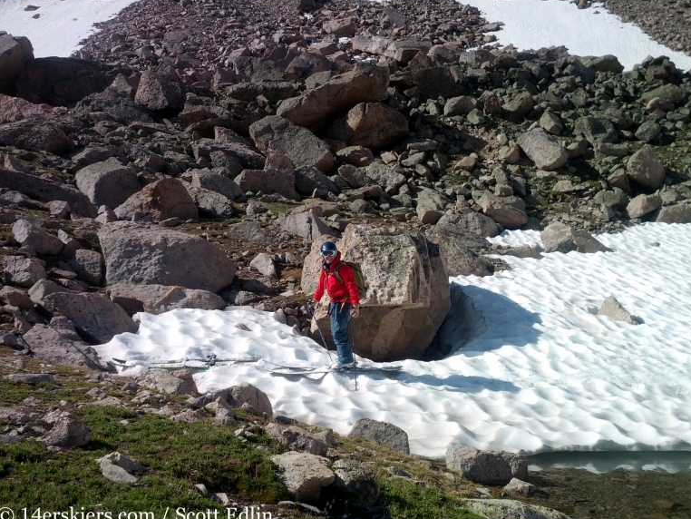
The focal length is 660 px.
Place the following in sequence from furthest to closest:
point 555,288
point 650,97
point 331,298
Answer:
point 650,97 → point 555,288 → point 331,298

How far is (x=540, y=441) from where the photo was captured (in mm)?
8247

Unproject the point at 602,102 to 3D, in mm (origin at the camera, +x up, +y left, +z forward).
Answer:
(6286, -10331, 26616)

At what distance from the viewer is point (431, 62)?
2874 centimetres

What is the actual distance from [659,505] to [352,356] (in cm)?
455

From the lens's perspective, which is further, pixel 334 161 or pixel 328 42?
pixel 328 42

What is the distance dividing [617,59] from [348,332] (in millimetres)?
25591

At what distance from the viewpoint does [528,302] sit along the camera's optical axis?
13415mm

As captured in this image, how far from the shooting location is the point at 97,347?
9441 millimetres

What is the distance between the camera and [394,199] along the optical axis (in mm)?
19365

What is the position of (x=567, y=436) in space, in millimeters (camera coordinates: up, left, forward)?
(-2284, -2857, 8511)

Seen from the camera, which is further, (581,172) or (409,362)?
(581,172)

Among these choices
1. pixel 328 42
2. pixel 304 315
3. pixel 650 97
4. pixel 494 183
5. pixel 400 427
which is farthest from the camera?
pixel 328 42

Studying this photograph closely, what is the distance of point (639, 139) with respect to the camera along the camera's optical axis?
24.7 m

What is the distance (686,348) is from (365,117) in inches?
543

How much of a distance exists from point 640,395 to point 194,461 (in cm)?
751

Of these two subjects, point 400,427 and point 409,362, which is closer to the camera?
point 400,427

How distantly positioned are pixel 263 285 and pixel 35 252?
13.1ft

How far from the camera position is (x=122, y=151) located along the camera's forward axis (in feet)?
61.6

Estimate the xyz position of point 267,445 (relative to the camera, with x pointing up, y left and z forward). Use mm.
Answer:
(-1689, 711, 5993)

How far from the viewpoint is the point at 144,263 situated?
11681 millimetres

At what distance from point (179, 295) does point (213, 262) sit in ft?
3.74

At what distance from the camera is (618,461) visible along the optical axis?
8087 mm
